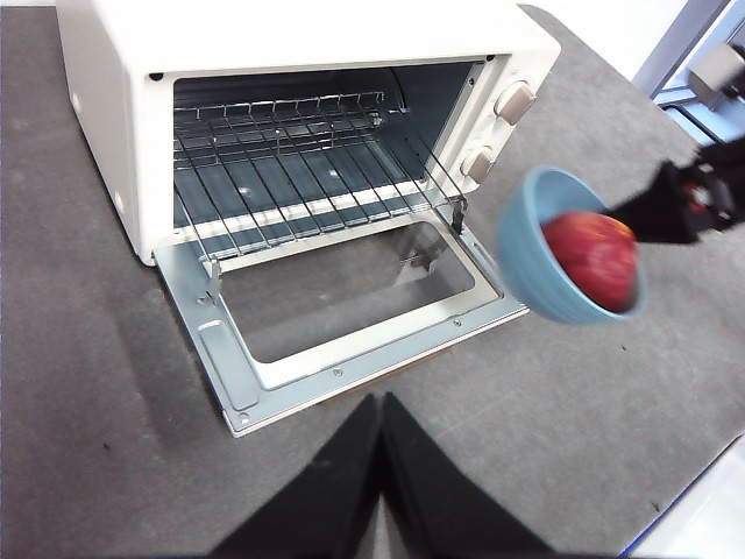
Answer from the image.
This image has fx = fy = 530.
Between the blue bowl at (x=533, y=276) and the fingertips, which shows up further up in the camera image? the blue bowl at (x=533, y=276)
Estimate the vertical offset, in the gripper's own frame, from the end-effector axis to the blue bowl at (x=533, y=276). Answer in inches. 2.4 inches down
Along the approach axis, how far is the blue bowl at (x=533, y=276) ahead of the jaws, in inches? 10.0 inches
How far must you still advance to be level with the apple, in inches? 10.5 inches
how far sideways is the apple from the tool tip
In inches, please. 6.1 inches to the right
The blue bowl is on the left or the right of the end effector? right
